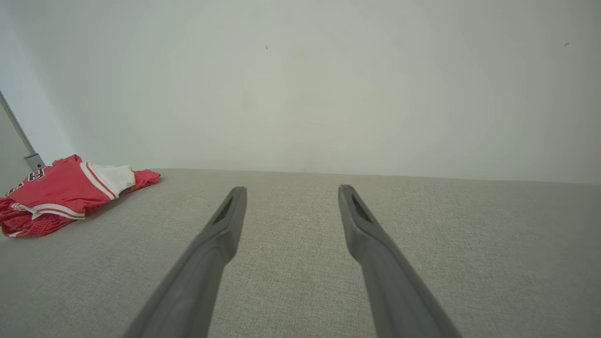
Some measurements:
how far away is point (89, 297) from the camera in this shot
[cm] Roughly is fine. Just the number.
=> 24
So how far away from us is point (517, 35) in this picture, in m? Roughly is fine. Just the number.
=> 0.38
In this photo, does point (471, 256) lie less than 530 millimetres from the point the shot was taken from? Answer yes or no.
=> Yes.
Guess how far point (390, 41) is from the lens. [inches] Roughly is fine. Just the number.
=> 18
